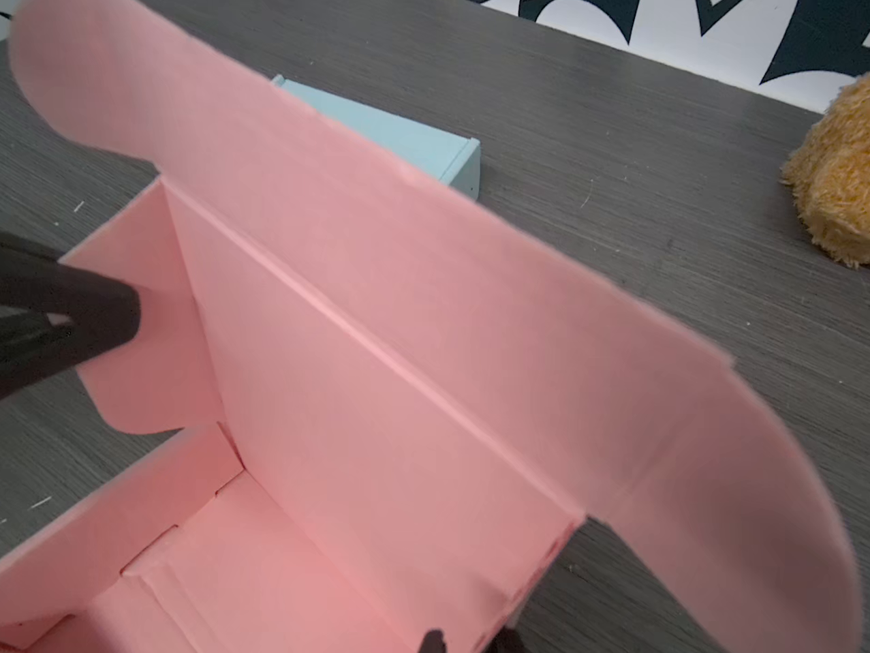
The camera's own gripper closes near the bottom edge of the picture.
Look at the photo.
Find which of the pink paper box @ (422,396) and the light blue box @ (444,155) is closer to the robot's fingertips. Tell me briefly. The pink paper box is the nearer one.
